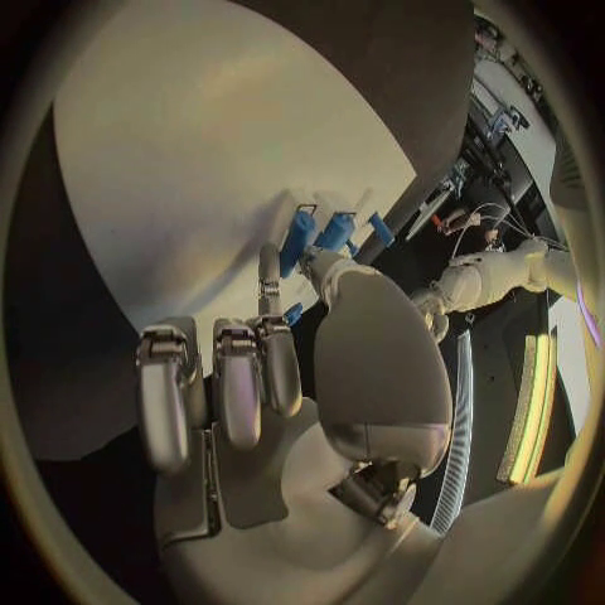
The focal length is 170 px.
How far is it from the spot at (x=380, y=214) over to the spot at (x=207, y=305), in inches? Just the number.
11.4
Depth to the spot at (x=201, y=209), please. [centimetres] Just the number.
7.4
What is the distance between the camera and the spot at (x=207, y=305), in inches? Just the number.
5.5
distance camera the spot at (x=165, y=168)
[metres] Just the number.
0.047
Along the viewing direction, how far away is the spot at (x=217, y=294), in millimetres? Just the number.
137
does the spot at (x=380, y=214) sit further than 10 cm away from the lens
Yes
